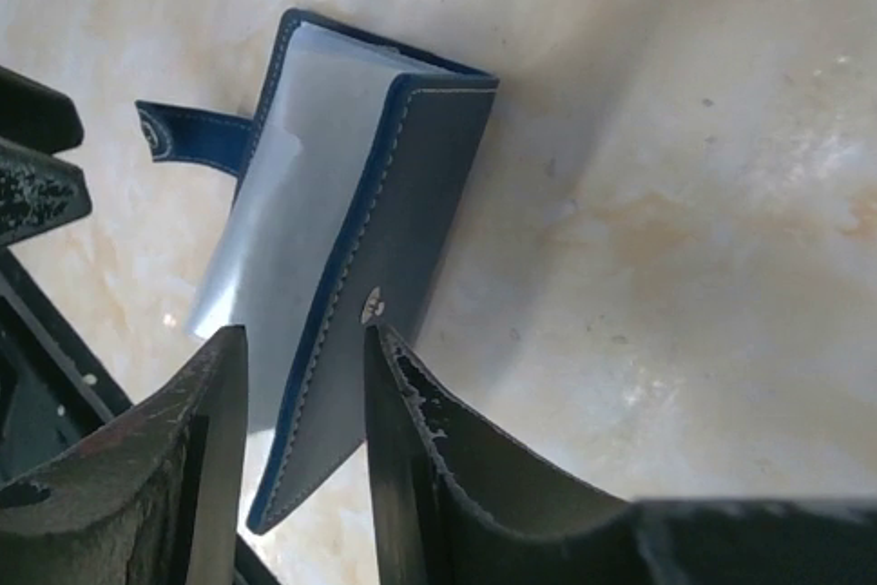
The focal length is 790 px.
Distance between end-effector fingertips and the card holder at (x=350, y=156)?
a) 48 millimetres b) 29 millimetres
a)
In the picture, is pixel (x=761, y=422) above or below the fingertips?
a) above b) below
b)
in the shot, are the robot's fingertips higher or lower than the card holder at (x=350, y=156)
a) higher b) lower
b)
